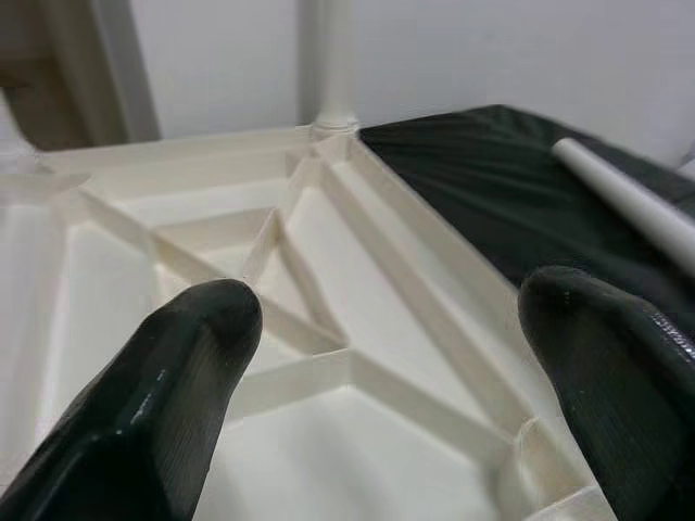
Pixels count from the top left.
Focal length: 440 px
Tell me which of the point at <658, 236> and the point at <444, 405> is more distant from the lens. Answer in a sentence. -> The point at <658, 236> sits farther back.
How far is the point at <321, 383> from me, looking through this camera? Tell me briefly. -> About 25.8 cm from the camera.
Of the point at <348, 392> and the point at <564, 286>, which sits deeper in the scene? Answer in a sentence. -> The point at <348, 392> is further.
Distance between the point at <666, 226> and the point at <452, 382> please
Tell me briefly. -> Roughly 28.5 cm in a straight line.
Distance from camera to the point at <452, 382>: does it exceed 10 cm? -> yes
